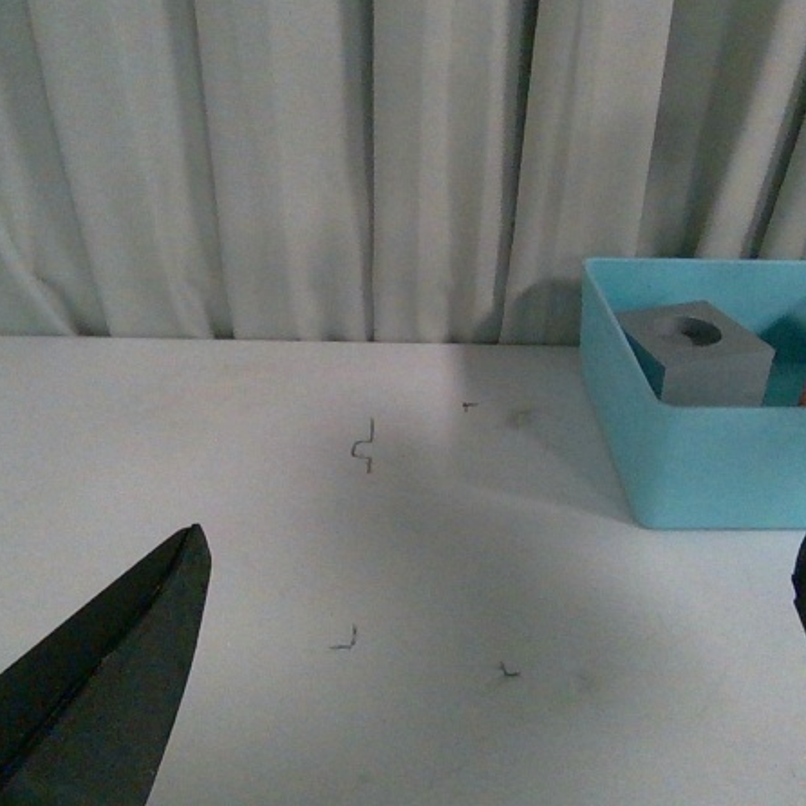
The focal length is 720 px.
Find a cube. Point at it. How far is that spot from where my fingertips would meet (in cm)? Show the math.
Where the fingertips would meet: pixel (485, 535), depth ≈ 10.2 cm
Cube: pixel (698, 358), depth ≈ 49.8 cm
Ahead = object depth - fingertip depth = 49.8 - 10.2 = 39.6 cm
Right of the fingertips ≈ 18.2 cm
Down from the fingertips ≈ -3.8 cm
Total distance = √(ahead² + right² + down²) = √(39.6² + 18.2² + (-3.8)²) = 43.7 cm
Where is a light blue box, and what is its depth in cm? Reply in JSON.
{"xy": [721, 481], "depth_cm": 45.5}
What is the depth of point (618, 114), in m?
0.563
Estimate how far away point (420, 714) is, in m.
0.366
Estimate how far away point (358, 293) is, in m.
0.668
